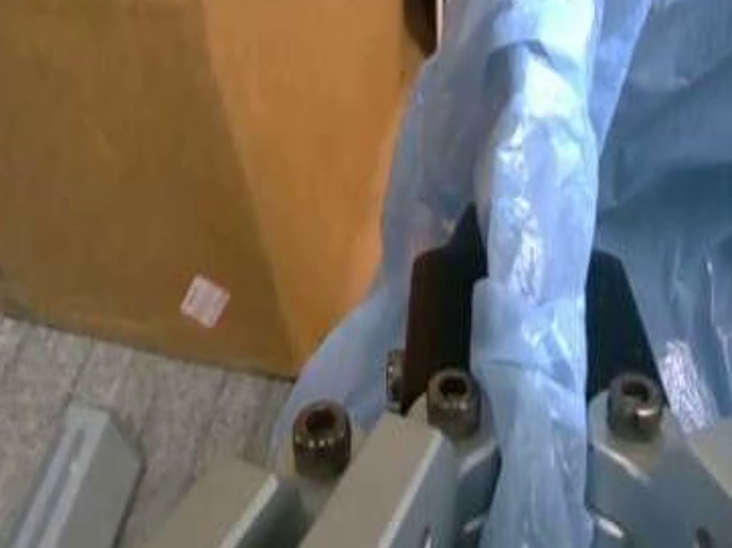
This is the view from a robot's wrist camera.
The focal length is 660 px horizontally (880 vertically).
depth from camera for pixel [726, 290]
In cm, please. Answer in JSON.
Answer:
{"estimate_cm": 24.0}
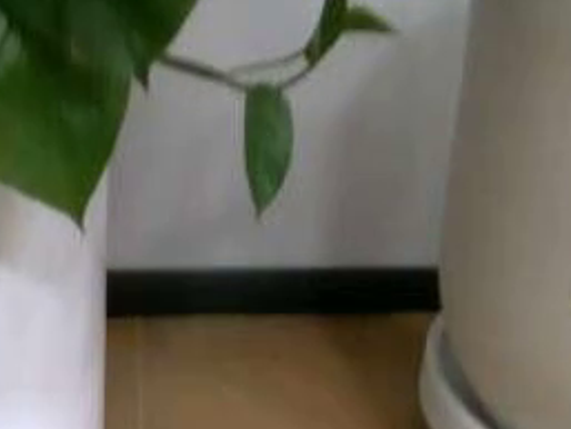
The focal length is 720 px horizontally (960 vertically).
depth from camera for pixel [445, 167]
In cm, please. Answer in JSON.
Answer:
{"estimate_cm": 118.4}
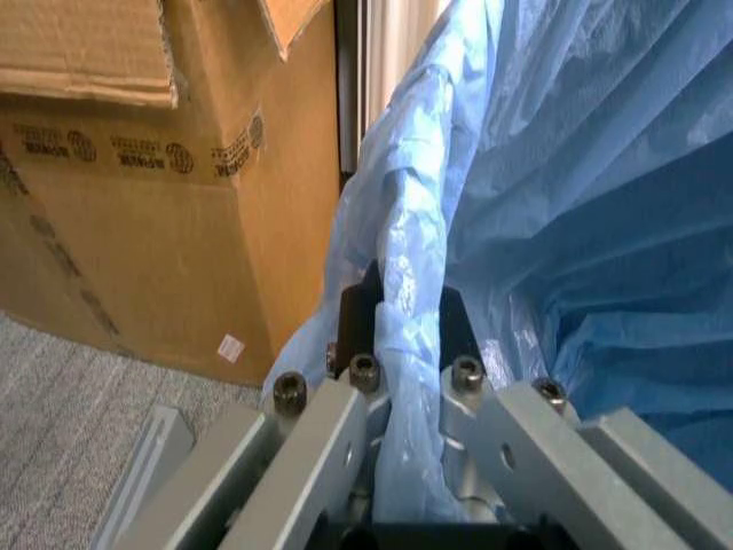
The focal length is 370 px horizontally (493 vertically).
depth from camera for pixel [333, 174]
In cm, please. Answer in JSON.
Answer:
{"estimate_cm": 65.9}
